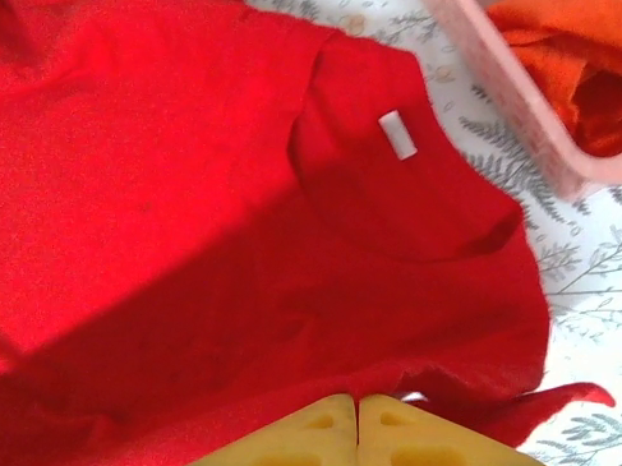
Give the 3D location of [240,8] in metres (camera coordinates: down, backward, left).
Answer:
(-0.136, -0.303, 0.042)

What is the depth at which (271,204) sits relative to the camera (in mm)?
286

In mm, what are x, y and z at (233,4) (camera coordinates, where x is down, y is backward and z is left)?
(-139, -306, 47)

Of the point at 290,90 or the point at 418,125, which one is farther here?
the point at 290,90

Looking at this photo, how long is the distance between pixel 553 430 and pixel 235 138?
0.758 ft

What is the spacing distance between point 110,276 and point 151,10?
16.7 centimetres

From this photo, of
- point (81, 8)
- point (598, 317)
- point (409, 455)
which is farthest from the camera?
point (81, 8)

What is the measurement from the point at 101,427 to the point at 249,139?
17.5cm

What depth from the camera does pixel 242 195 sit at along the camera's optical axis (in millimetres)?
294

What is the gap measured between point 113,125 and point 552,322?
0.946 feet

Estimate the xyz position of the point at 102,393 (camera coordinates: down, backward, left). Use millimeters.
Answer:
(88, -282, 114)

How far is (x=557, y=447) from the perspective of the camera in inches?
8.75

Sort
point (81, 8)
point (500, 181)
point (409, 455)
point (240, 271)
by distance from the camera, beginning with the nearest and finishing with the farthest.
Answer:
point (409, 455), point (500, 181), point (240, 271), point (81, 8)

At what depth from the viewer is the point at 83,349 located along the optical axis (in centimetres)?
29.8

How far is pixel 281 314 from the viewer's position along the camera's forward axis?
0.266 m

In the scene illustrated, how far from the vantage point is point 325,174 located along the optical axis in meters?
0.277

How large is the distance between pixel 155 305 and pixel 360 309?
12.2cm

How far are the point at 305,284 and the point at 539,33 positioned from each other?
16.2cm

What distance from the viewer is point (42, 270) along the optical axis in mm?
325

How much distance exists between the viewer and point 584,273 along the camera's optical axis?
23.2cm

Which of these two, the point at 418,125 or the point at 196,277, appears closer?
the point at 418,125

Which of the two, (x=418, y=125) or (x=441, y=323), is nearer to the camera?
(x=441, y=323)

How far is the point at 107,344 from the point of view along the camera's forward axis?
0.965 ft
